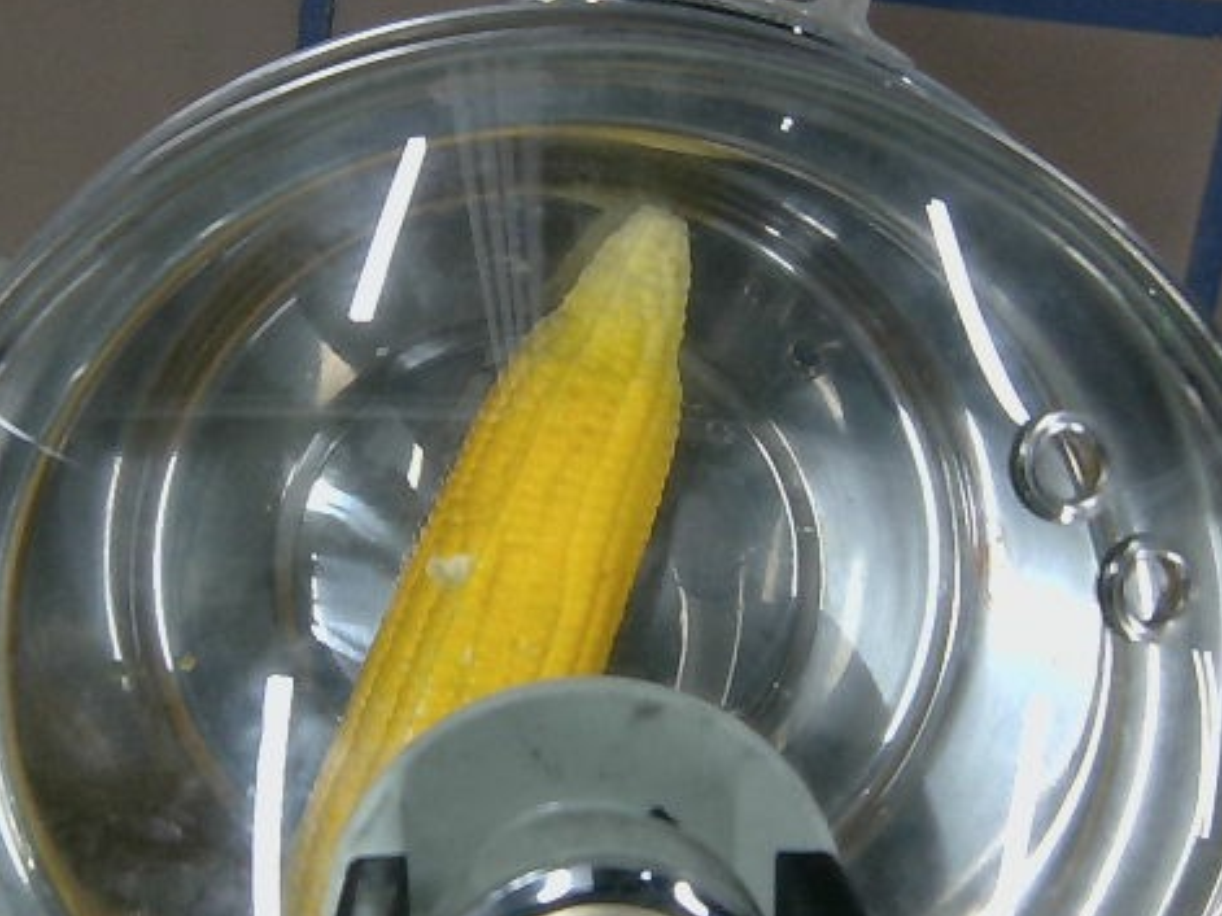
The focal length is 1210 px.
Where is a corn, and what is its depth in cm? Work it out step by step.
Position in the image: (522, 569)
Opposite edges: (413, 555), (614, 640)
Span in the image = √((614 − 413)² + (640 − 555)²) = 218 px
Physical span ≈ 4.6 cm
Depth = focal length × physical span / span in the image = 1210 × 4.6 / 218 = 25.5 cm
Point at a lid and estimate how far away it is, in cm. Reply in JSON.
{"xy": [982, 551], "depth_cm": 26.2}
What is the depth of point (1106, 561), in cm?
21.3
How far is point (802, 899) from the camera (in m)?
0.14
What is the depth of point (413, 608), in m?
0.25
